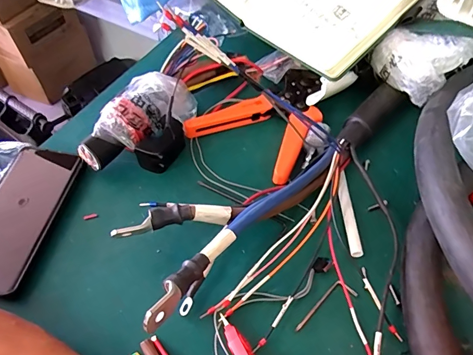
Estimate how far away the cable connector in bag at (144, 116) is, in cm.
39.7
